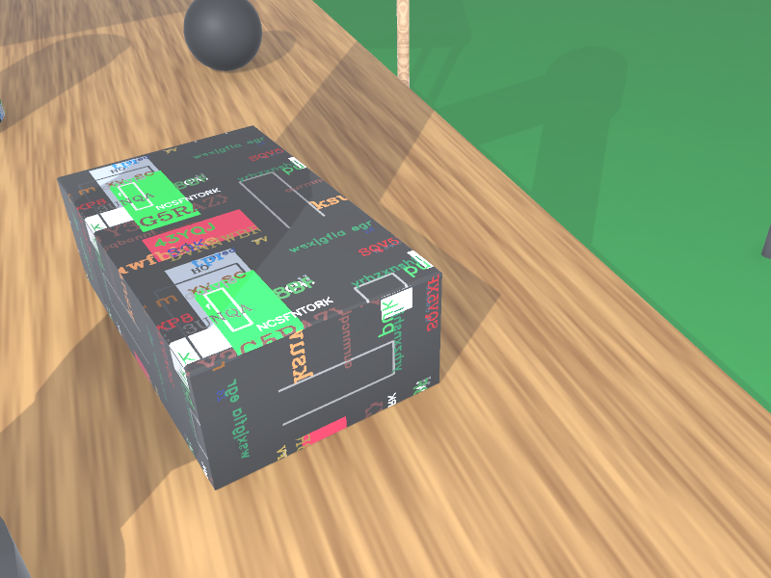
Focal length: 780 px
distance from the box at (253, 296) to the ball at (223, 33)?
(A) 0.743 m (B) 0.522 m (C) 0.367 m
C
Taking the box at (253, 296) as the reference, how far behind it is the surface at (362, 200) in depth?
(A) 0.526 m (B) 0.169 m (C) 0.298 m (D) 0.096 m
B
Determine whether the ball at (223, 33) or the surface at (187, 264) is closer to the camera.
(A) the ball at (223, 33) (B) the surface at (187, 264)
B
What depth does the camera see the surface at (305, 376) at?
(A) 0.273 m (B) 0.539 m (C) 0.138 m (D) 1.063 m
A
Tell me the distance from the viewpoint to the surface at (178, 392).
(A) 0.271 m (B) 0.193 m
A
What distance is the surface at (538, 69) from the camera at?
(A) 9.558 m (B) 3.898 m (C) 6.104 m (D) 2.489 m
D
